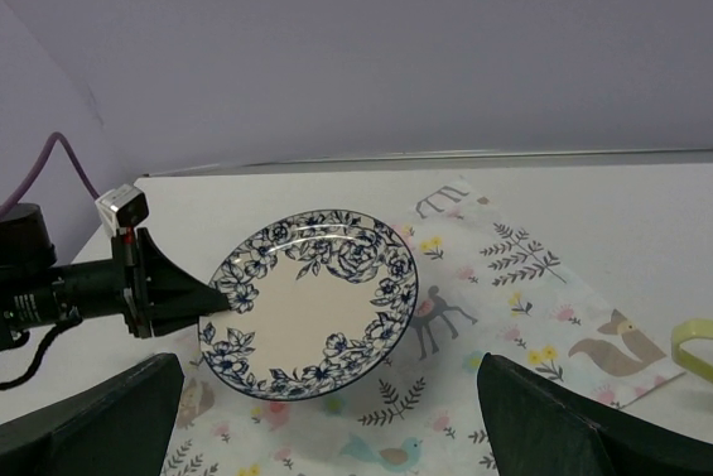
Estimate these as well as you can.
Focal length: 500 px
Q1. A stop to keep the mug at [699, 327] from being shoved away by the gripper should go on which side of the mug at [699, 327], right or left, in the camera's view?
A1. right

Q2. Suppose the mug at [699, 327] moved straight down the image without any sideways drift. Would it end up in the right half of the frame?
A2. yes

